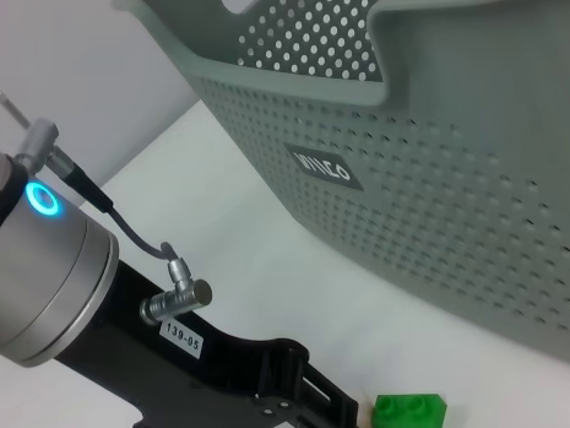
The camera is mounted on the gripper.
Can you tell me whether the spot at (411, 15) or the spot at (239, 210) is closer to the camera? spot at (411, 15)
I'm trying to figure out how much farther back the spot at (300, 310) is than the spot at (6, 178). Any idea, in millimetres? 207
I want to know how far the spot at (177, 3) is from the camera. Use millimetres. 457
